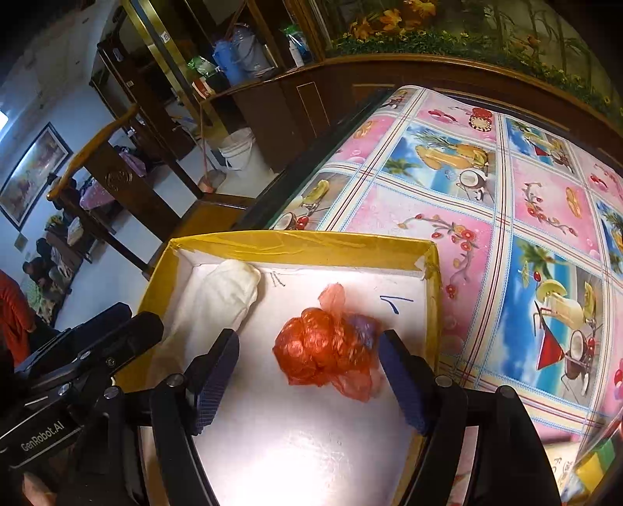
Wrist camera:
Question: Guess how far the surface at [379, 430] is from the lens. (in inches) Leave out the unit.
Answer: 4.7

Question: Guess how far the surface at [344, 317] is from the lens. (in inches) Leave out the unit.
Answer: 5.4

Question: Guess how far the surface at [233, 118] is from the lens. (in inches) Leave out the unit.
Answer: 62.9

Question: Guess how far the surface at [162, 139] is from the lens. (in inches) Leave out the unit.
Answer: 97.2

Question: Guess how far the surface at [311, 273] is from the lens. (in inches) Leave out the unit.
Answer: 7.5

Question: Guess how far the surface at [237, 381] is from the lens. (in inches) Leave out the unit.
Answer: 6.5

